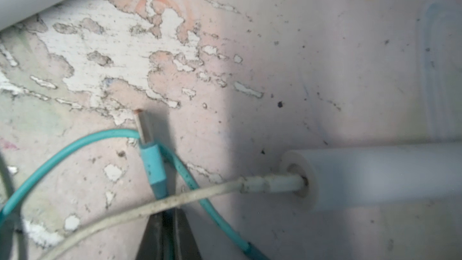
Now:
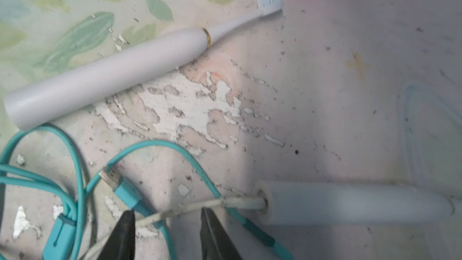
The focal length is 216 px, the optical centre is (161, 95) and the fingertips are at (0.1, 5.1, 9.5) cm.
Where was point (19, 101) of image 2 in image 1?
out of view
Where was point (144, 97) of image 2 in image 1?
[48, 38]
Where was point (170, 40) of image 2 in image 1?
out of view
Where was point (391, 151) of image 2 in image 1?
[407, 94]
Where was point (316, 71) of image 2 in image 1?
out of view
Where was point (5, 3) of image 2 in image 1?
out of view
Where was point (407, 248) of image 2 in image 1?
[425, 218]
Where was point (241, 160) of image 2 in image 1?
[200, 121]
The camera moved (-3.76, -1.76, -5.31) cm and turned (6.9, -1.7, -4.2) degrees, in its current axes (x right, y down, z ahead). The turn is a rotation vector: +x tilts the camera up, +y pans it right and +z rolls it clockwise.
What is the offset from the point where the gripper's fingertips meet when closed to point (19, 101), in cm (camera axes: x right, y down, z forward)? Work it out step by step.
Same point in image 1: out of view, so can't triangulate
Depth ≈ 13.0 cm
Right of the camera = (x − centre x) × depth / focal length = (19 − 161) × 13.0 / 216 = -8.5 cm
Down from the camera = (y − centre y) × depth / focal length = (101 − 95) × 13.0 / 216 = 0.4 cm
From the fingertips = (right, down, depth) − fingertips = (-8.5, 0.4, 13.0) − (0.1, 5.1, 9.5) = (-8.6, -4.7, 3.5) cm
Would closing now pinch that exact spot? no
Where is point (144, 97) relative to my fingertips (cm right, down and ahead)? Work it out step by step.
Same point in image 1: (48, 38)
Lens distortion: small
Corrected for the turn = (48, 38) rotated by (-6.9, 1.7, 4.2) degrees = (62, 58)
Shift in x = 62 − 144 = -82 px
Pixels from centre = 62 − 161 = -99 px
Depth = (focal length × move right − pixels from centre × move ahead) / shift = (216 × (-3.76) − (-99) × (-5.31)) / (-82) = (-812.16 − 525.69) / (-82) = -1337.85 / (-82) = 16.3 cm
Right of the camera = (x − centre x) × depth / focal length = (144 − 161) × 16.3 / 216 = -1.3 cm
Down from the camera = (y − centre y) × depth / focal length = (97 − 95) × 16.3 / 216 = 0.2 cm
From the fingertips = (right, down, depth) − fingertips = (-1.3, 0.2, 16.3) − (0.1, 5.1, 9.5) = (-1.4, -4.9, 6.8) cm
Would closing now pinch that exact spot? no
